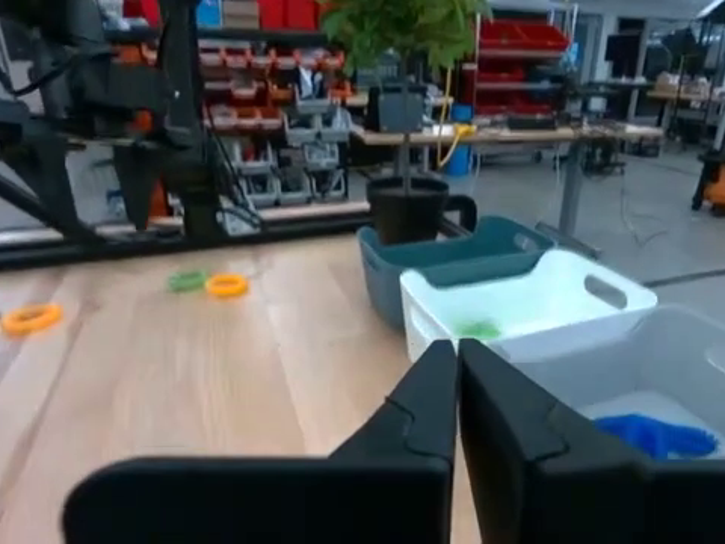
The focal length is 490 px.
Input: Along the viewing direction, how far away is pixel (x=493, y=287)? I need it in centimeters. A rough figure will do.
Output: Depth: 48cm.
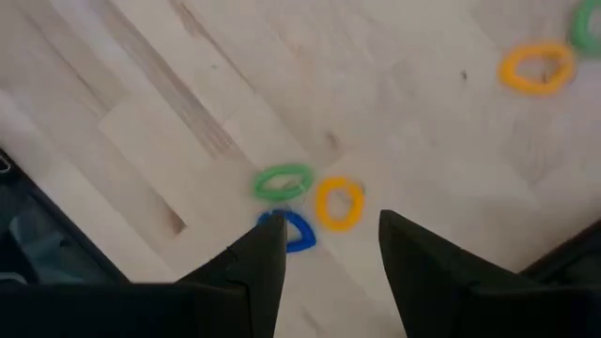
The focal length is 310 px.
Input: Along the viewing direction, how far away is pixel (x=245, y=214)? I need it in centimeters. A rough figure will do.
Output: Depth: 30cm.
